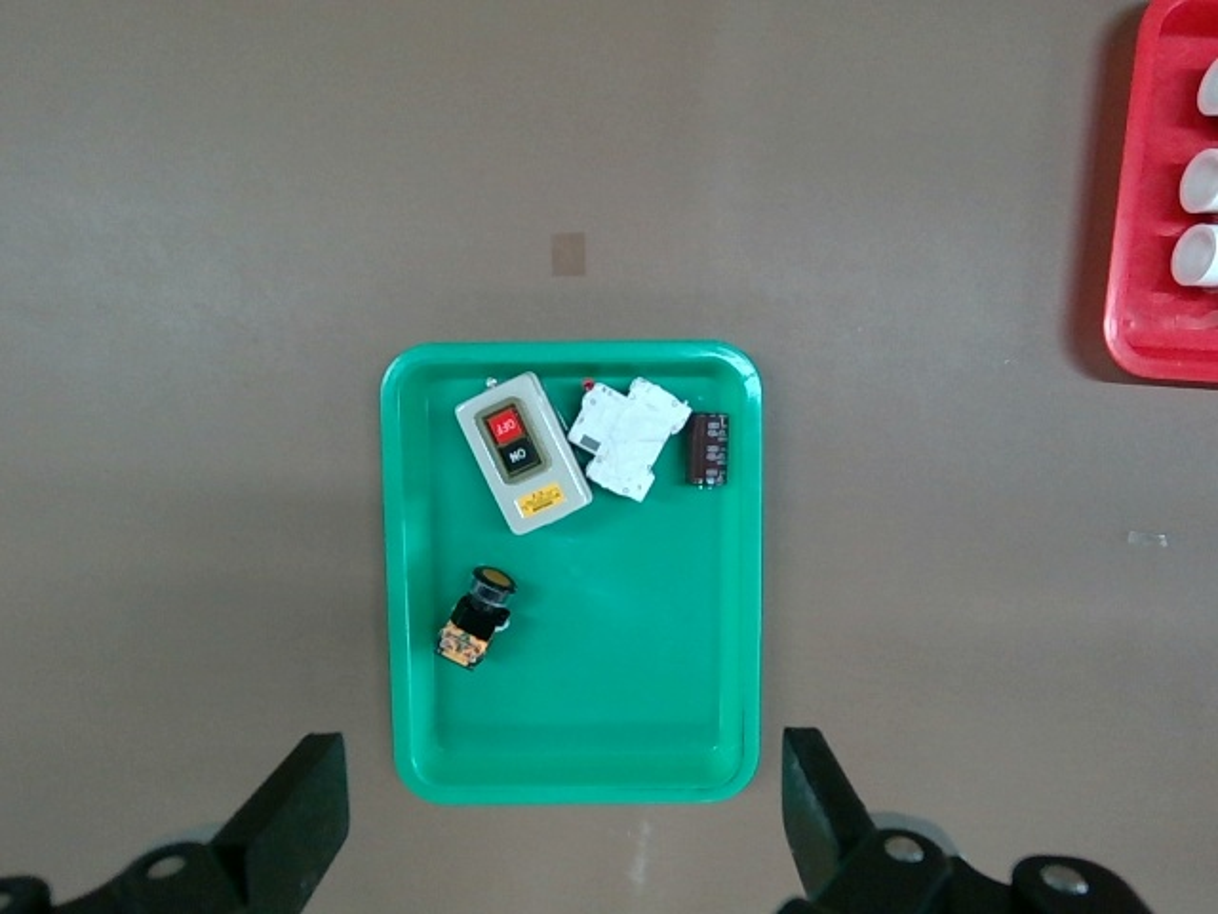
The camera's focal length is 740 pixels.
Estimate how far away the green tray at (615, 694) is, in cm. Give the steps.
Physical size ≈ 32.8 cm
Opposite edges: (571, 344), (575, 801)
Size in the image = √((575 - 571)² + (801 - 344)²) = 457 px
Depth = focal length · physical size / size in the image = 740 · 32.8 / 457 = 53.1 cm
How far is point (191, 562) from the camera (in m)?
0.547
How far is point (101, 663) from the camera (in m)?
0.555
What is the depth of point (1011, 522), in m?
0.545
